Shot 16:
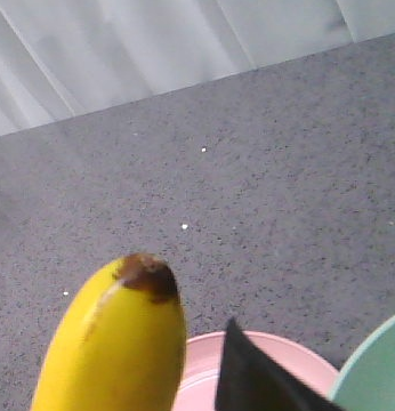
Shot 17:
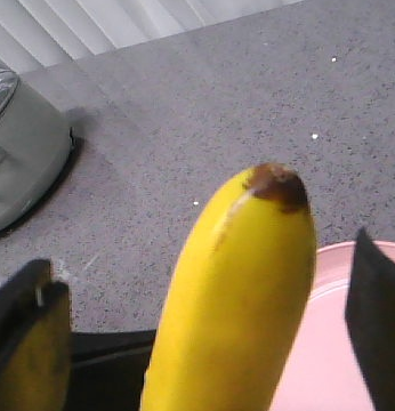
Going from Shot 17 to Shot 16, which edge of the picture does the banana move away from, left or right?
Right
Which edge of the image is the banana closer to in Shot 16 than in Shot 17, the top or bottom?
Bottom
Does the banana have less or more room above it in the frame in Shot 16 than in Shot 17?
More
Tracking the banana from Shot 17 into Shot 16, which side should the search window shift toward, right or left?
Left
